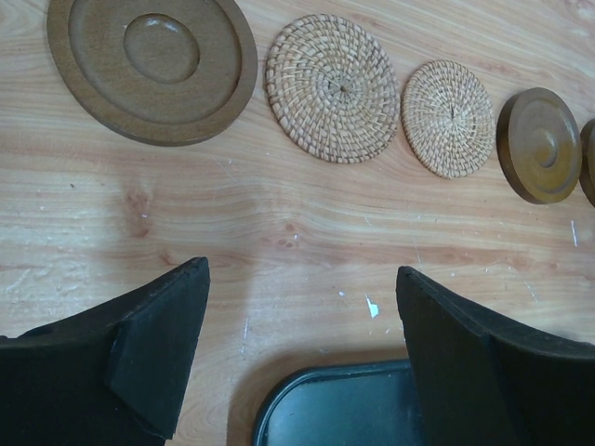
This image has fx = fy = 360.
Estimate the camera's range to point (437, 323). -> about 10.2 centimeters
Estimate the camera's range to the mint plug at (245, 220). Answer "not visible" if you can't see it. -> not visible
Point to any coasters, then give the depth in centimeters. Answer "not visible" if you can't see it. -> (153, 65), 20.4 centimeters
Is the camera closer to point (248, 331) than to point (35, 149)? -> no
